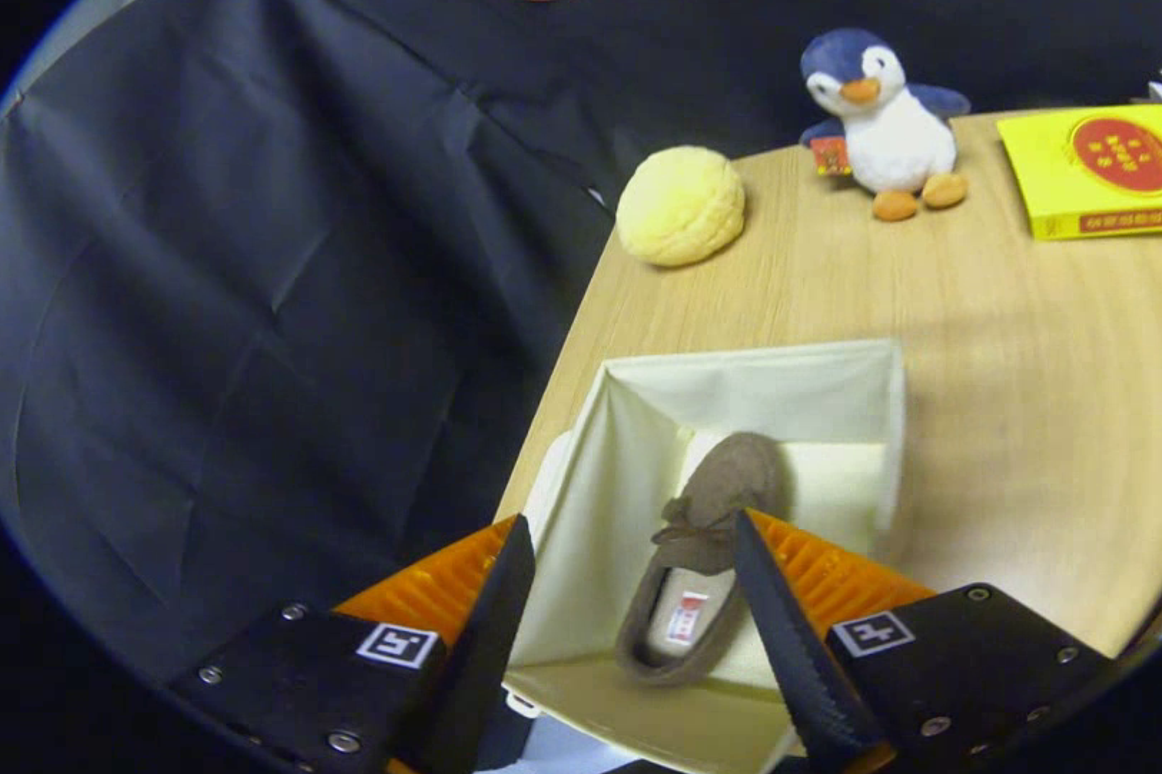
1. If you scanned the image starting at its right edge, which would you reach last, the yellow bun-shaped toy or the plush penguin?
the yellow bun-shaped toy
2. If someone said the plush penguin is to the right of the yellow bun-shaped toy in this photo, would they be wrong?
no
